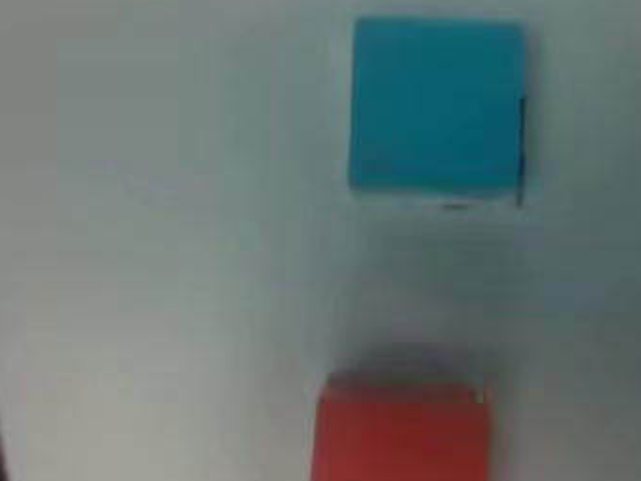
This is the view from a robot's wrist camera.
the red block at pixel (x=398, y=451) along-axis offset from the gripper tips:
119 mm.
lateral and vertical TCP move to the red block at pixel (x=398, y=451):
5 mm left / 97 mm down.
tool tip to the blue block at pixel (x=436, y=109):
164 mm.
